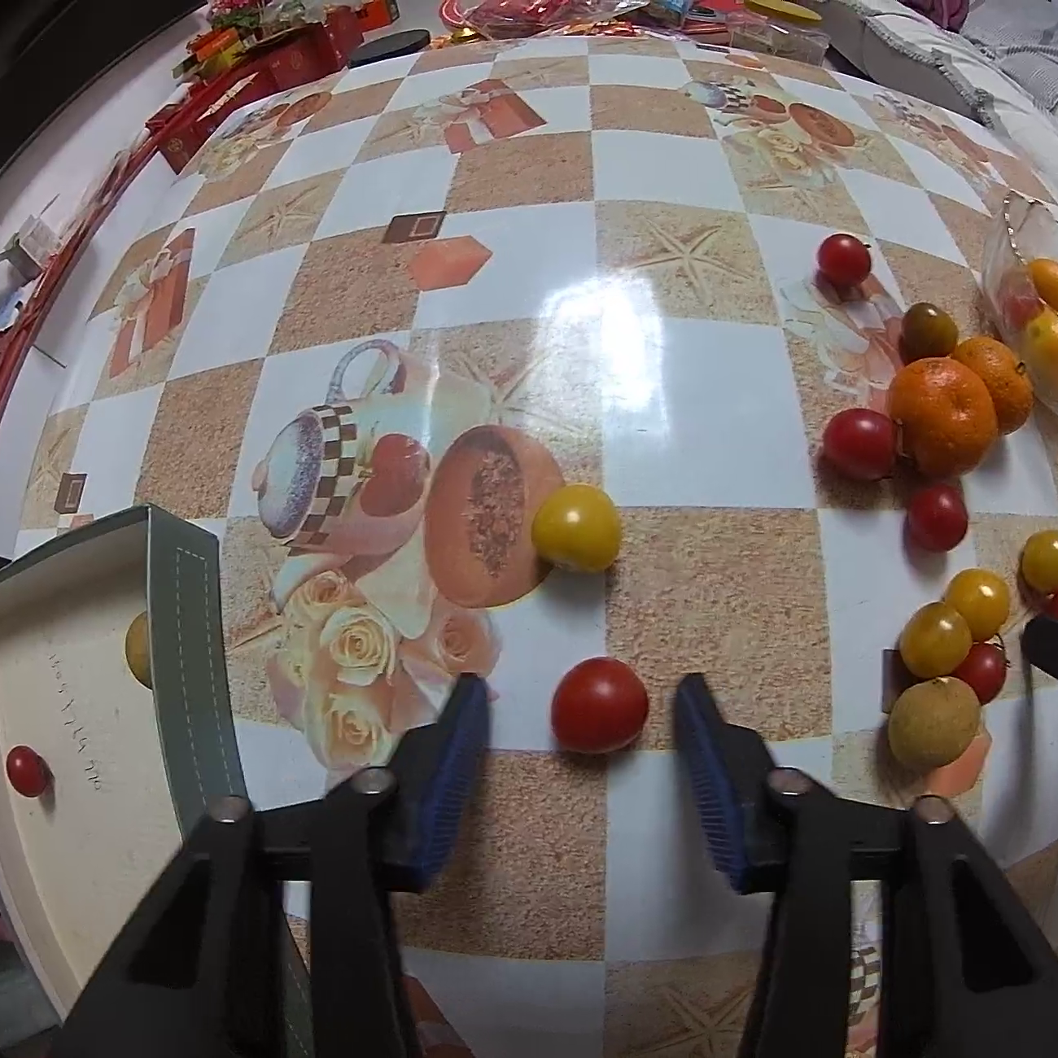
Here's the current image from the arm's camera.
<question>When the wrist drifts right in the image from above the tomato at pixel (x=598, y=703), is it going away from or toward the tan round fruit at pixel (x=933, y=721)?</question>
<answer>toward</answer>
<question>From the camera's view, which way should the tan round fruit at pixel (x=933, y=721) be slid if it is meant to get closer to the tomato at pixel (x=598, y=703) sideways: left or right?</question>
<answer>left</answer>
